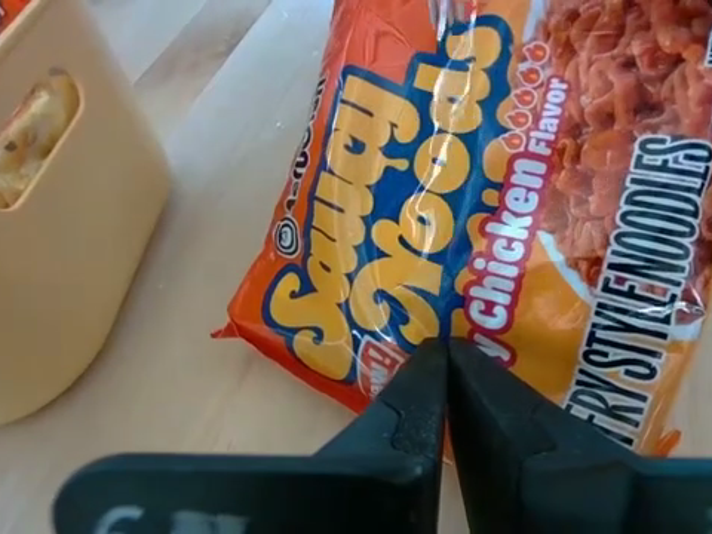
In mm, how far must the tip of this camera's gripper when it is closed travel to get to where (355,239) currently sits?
35

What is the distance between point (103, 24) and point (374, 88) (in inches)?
10.60

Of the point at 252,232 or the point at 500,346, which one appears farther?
the point at 252,232

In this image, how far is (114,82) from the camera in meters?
0.155

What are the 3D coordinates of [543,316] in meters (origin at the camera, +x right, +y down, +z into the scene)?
(0.039, 0.010, 0.096)

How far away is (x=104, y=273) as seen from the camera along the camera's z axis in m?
0.154

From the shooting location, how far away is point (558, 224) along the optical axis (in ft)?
0.316

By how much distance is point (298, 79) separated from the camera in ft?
0.735

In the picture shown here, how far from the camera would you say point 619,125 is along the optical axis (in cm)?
9.4

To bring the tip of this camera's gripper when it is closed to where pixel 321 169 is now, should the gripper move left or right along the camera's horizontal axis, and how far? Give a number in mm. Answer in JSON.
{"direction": "left", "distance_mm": 28}

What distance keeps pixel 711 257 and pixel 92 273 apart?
0.520ft

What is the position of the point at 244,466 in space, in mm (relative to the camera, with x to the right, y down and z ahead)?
(-8, 15, 36)

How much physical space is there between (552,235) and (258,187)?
0.122 m

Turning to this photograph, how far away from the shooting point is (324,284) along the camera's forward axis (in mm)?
122

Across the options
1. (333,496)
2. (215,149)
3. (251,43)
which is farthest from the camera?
(251,43)

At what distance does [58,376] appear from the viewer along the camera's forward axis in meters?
0.145

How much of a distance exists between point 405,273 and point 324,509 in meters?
0.079

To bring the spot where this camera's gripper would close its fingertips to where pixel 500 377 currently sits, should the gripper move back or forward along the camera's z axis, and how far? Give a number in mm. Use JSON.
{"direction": "back", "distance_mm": 27}

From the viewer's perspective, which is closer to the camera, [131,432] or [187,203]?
[131,432]

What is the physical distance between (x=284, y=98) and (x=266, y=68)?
30 millimetres

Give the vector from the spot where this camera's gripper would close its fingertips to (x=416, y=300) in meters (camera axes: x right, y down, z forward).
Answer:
(-0.006, -0.012, 0.002)

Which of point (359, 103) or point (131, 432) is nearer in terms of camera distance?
point (359, 103)

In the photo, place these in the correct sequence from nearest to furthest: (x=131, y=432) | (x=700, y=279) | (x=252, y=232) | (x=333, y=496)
(x=333, y=496) < (x=700, y=279) < (x=131, y=432) < (x=252, y=232)

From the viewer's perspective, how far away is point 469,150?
0.107 m

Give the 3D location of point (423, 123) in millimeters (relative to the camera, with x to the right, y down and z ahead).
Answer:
(16, -34, 113)

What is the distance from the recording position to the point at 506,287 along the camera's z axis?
0.099 metres
